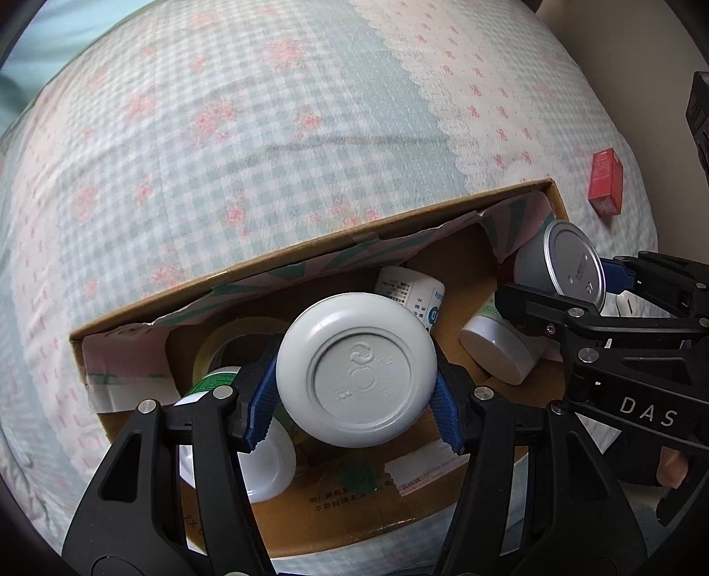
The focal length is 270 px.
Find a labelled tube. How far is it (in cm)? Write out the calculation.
Pixel: (412, 288)
Opposite edges: (382, 268), (438, 310)
Apparent span = sqrt((438 - 382)^2 + (310 - 268)^2) = 70 px
True span ≈ 4.7 cm
Distance = focal length * true span / apparent span = 270 * 4.7 / 70 = 18.1 cm
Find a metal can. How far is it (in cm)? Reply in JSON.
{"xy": [563, 262], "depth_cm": 10.9}
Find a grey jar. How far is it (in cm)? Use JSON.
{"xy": [357, 370], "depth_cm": 7.8}
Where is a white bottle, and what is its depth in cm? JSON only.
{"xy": [266, 470], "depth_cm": 10.0}
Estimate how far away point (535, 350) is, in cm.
16.1
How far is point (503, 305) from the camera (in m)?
0.116
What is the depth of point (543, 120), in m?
0.252
